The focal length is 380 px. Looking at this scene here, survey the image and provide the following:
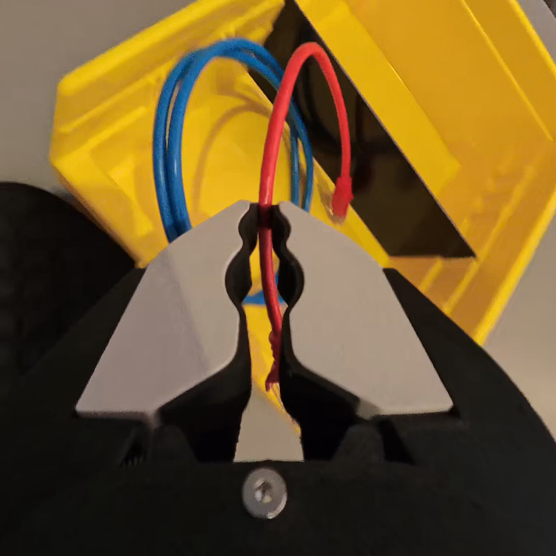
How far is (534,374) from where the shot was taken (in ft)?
1.389

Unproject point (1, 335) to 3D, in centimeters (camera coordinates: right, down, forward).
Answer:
(-13.5, 2.6, 18.8)

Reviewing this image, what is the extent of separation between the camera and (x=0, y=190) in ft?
0.615

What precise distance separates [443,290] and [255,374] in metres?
0.131

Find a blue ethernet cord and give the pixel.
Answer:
[169,146]

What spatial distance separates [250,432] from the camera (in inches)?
10.39

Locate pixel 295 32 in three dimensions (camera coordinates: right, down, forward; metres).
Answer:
(0.010, -0.146, 0.208)

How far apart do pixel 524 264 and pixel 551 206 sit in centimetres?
5.3

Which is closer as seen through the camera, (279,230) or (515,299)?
(279,230)

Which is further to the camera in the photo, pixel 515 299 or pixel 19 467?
pixel 515 299

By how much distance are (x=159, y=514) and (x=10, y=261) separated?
186 mm

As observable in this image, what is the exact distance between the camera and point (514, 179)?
0.942ft

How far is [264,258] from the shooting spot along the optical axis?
144 mm

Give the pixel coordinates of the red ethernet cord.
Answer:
[275, 146]

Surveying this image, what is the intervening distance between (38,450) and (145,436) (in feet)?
0.052

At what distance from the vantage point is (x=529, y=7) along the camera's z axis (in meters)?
0.427

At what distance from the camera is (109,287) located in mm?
210

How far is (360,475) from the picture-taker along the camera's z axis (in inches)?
2.22
